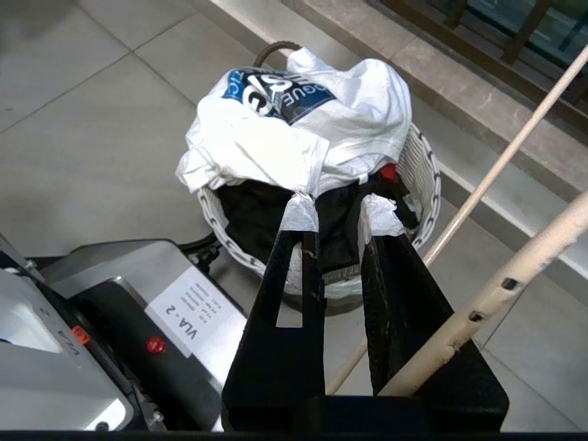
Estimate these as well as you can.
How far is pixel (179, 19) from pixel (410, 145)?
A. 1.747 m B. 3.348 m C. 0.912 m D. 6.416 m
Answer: C. 0.912 m
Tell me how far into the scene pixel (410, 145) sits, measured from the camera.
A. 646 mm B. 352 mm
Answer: A. 646 mm
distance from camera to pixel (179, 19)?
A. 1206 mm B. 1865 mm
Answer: A. 1206 mm
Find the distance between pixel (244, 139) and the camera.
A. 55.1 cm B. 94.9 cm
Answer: A. 55.1 cm
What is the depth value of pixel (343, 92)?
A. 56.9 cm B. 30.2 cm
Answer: A. 56.9 cm
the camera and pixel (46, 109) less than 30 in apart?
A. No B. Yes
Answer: A. No
